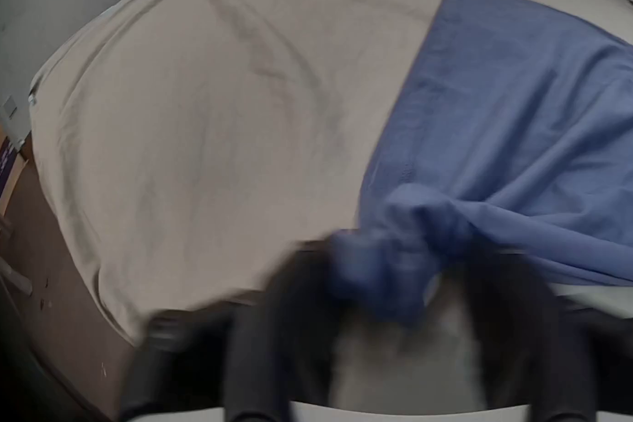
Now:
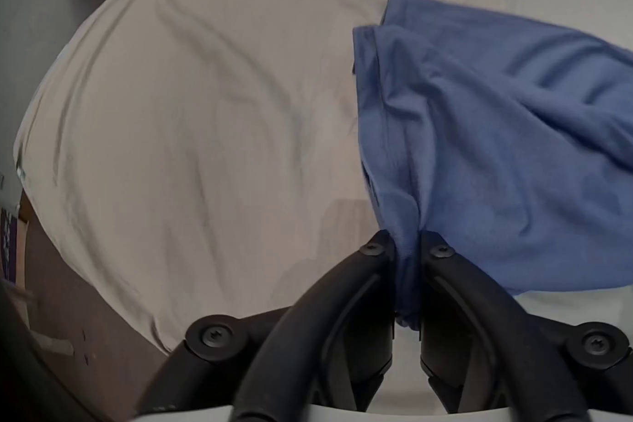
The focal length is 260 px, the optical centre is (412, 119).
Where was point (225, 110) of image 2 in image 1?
[251, 80]
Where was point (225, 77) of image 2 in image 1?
[260, 52]
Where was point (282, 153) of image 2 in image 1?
[298, 128]
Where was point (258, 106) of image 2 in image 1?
[285, 82]
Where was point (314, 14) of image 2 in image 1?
[360, 17]
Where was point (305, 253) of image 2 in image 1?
[293, 237]
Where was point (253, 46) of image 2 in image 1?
[294, 33]
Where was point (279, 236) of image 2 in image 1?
[269, 211]
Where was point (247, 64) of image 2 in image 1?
[284, 45]
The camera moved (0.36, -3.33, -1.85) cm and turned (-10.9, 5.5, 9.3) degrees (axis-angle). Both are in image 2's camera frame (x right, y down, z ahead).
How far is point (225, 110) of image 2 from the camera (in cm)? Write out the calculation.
In image 1: (251, 80)
Lens distortion: too large to triangulate
Depth by eye ≈ 17.7 cm
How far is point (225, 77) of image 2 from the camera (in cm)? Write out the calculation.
In image 1: (260, 52)
Lens distortion: too large to triangulate
Depth by eye ≈ 19.6 cm
